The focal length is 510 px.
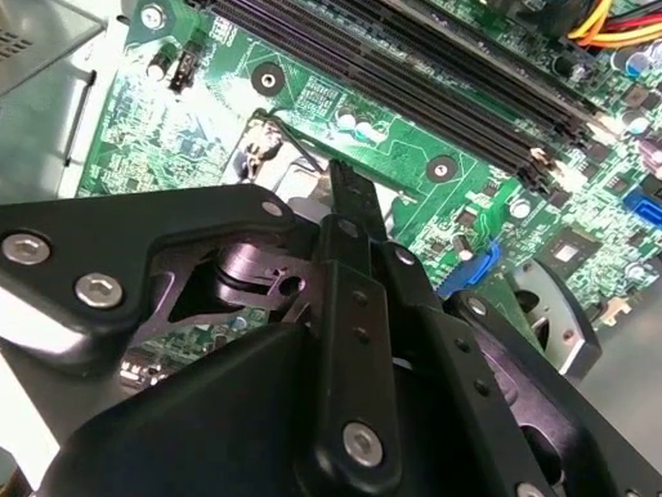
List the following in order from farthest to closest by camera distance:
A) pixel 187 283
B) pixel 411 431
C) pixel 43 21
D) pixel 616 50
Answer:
1. pixel 616 50
2. pixel 43 21
3. pixel 187 283
4. pixel 411 431

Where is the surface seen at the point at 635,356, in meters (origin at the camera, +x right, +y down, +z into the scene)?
(0.144, 0.051, 0.248)

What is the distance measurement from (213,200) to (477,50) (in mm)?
99

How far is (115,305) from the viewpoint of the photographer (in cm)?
7.0

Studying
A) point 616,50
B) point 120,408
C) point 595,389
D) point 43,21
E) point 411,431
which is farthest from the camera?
point 595,389

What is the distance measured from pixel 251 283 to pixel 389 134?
101 millimetres

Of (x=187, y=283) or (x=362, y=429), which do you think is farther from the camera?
(x=187, y=283)

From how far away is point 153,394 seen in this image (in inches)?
2.62

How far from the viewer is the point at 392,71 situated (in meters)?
0.17

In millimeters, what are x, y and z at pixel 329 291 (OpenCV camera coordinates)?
(0, 8, 94)

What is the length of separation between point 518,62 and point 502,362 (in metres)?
0.11

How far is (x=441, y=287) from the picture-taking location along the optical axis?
234mm

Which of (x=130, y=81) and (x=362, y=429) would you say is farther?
(x=130, y=81)

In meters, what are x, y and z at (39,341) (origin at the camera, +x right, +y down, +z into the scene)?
(-0.039, 0.013, 0.067)

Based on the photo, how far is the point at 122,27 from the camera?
0.576 feet

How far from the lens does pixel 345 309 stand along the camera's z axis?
0.297ft

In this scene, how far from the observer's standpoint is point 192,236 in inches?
3.70

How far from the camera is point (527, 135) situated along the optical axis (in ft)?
0.63

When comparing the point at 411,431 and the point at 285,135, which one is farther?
the point at 285,135

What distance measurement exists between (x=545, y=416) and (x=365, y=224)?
63 mm

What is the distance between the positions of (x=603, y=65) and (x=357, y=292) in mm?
141

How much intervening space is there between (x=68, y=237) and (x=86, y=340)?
0.064 ft

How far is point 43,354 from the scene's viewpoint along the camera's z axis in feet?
0.22
